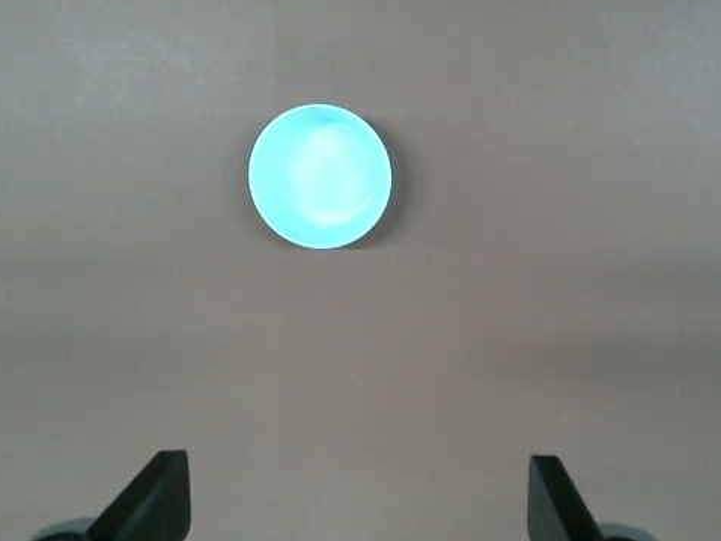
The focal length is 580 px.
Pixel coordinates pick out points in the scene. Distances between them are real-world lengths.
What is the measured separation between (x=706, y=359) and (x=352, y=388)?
0.339 meters

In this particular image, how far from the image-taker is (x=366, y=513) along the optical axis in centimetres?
60.6

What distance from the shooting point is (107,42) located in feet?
1.719

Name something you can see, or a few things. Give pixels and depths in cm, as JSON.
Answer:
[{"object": "blue bowl", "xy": [321, 175], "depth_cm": 52.7}]

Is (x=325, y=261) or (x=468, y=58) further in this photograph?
(x=325, y=261)

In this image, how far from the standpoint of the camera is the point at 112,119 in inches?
21.23

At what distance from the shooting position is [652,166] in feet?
1.626

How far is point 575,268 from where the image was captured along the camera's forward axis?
0.524m

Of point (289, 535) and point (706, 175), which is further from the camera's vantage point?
point (289, 535)

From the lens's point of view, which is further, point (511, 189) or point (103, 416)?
point (103, 416)

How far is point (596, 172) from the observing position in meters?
0.502

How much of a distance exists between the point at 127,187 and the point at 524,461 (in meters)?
0.465

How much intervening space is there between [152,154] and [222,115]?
0.246 ft

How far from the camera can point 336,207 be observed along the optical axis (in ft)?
1.745

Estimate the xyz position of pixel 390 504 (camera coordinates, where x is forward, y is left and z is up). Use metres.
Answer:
(0.601, -0.032, -0.239)

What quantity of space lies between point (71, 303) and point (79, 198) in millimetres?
105

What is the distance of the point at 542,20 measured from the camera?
479 mm

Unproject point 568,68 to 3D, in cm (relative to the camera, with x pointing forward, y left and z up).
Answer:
(48.5, -17.9, 17.4)
